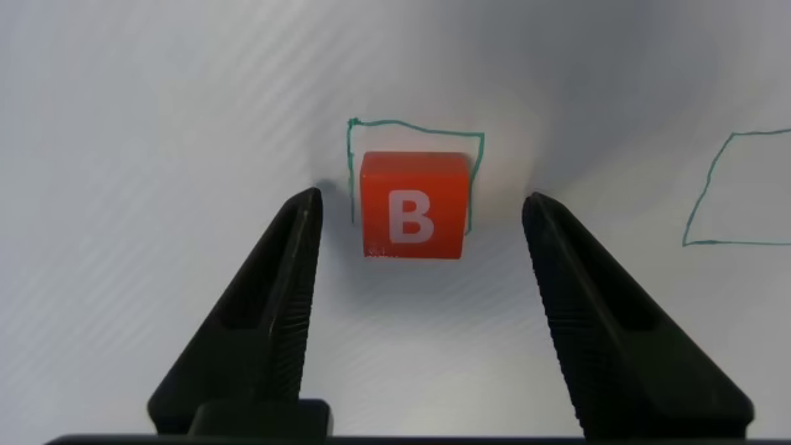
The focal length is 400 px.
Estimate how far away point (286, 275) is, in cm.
9.1
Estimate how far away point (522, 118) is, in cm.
11.3
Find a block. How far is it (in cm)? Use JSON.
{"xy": [413, 183], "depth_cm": 11.0}
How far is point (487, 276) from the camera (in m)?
0.14
